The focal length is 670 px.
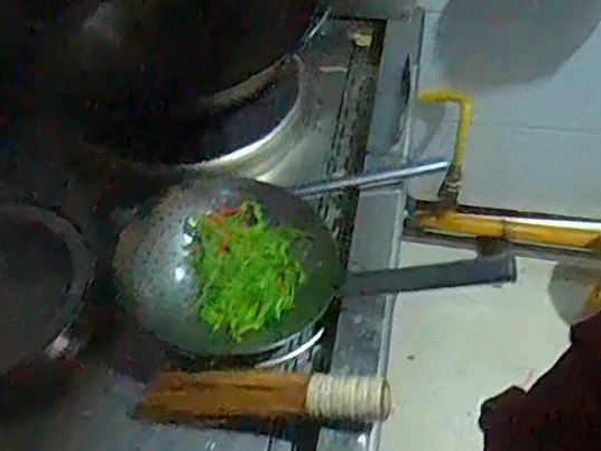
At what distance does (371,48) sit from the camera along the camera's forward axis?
1.312 m

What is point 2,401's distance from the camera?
2.545 feet

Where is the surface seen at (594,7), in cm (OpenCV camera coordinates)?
(52.5, -39.0, 122.0)

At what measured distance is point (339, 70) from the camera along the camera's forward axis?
1.285 metres

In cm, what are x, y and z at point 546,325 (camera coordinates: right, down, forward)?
(26.7, 10.9, 73.9)

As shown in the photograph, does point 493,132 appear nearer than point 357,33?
No

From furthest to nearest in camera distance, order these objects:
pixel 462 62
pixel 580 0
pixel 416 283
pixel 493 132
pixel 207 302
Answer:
1. pixel 493 132
2. pixel 462 62
3. pixel 580 0
4. pixel 207 302
5. pixel 416 283

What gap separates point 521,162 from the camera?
162.8cm

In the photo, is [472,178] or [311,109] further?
[472,178]

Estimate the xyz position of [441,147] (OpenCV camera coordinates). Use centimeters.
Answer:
(34.2, -19.0, 164.4)

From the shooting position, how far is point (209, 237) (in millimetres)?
934

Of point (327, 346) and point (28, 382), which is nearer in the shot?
point (28, 382)

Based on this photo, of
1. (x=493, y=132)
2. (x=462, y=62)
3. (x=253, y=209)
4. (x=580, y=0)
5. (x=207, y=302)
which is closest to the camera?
(x=207, y=302)

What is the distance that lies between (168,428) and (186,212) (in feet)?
0.991

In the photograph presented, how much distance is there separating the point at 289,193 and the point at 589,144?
2.868 feet

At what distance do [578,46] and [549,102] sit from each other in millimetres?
157

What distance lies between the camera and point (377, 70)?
133.9cm

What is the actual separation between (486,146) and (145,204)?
951mm

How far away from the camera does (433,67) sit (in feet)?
4.707

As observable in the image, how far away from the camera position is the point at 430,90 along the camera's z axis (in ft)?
4.881

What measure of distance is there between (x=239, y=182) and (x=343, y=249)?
18.3 cm

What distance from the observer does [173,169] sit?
970 millimetres

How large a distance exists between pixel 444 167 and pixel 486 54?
1.542 ft
